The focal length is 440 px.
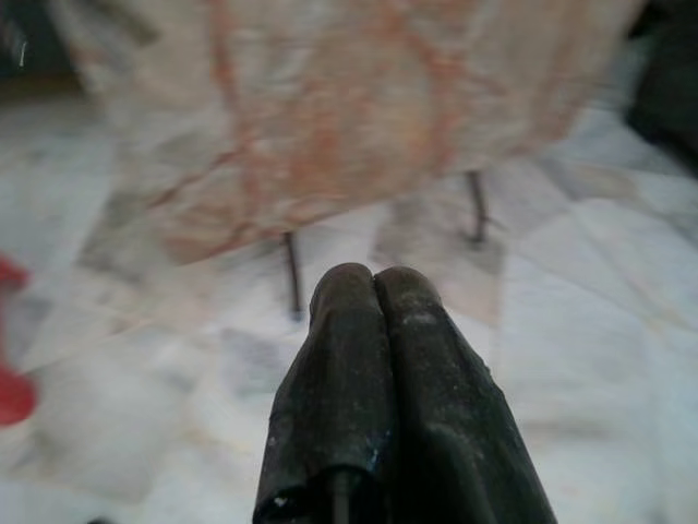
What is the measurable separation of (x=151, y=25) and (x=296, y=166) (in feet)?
0.87

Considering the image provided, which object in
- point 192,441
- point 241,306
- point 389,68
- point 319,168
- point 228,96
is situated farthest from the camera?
point 241,306

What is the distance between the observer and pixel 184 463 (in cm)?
77.7

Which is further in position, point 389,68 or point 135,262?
point 135,262

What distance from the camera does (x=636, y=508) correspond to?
0.78 metres

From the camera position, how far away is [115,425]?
80.4 cm

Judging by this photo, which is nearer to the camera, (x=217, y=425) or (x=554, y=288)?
(x=217, y=425)

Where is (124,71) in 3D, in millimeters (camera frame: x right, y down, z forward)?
(-225, -193, 459)

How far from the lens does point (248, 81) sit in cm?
52.5

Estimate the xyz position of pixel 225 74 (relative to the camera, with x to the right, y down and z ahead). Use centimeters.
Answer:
(-13.5, -20.9, 50.6)

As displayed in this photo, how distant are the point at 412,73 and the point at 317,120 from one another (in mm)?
151

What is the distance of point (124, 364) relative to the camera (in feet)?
2.77

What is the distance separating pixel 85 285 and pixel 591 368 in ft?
3.42

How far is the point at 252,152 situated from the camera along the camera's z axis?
60.3 cm

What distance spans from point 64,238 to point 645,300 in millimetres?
1285

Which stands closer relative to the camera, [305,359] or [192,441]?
[305,359]

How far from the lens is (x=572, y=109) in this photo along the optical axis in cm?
87.1

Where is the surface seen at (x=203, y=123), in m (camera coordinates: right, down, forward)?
(-0.171, -0.164, 0.541)

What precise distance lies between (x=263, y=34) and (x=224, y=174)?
19.4 cm

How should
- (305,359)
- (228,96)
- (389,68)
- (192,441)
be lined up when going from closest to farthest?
(305,359) < (228,96) < (389,68) < (192,441)

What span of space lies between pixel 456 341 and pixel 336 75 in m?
0.56

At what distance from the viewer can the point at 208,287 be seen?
36.58 inches

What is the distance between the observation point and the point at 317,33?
0.52 metres
